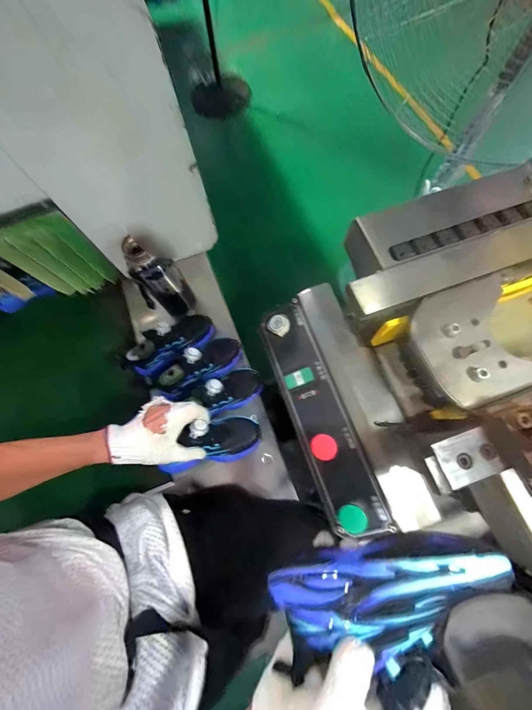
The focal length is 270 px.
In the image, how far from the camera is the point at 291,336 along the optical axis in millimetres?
521

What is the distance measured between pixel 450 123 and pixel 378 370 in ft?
2.52

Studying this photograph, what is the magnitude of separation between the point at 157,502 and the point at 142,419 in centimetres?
16.4

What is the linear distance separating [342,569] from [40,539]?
1.305ft

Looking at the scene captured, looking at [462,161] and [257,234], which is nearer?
[462,161]

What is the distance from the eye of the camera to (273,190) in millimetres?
1689

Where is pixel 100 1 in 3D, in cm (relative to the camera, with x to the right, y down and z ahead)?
(-22.0, -46.9, 36.6)

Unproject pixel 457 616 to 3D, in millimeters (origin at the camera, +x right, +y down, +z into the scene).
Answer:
(351, 477, 503)

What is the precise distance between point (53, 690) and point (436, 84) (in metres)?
1.19

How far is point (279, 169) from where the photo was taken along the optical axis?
1.67 meters

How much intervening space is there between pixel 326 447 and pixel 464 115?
931mm

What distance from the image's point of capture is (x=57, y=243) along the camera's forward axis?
595 millimetres

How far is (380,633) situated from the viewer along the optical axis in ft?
0.72

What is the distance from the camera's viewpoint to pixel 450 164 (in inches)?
31.19

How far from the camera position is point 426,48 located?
0.61 metres

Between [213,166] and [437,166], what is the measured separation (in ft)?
3.38

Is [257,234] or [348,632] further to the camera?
[257,234]

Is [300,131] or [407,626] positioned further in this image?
[300,131]

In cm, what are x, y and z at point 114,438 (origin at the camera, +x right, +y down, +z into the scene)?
(-23.0, 12.7, 41.7)

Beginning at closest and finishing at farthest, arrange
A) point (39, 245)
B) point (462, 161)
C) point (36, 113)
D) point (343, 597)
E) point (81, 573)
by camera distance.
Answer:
point (343, 597)
point (81, 573)
point (36, 113)
point (39, 245)
point (462, 161)

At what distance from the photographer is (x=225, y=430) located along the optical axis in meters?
0.51

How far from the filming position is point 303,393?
0.48m

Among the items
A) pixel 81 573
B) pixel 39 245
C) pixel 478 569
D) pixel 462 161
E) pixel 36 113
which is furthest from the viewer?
pixel 462 161
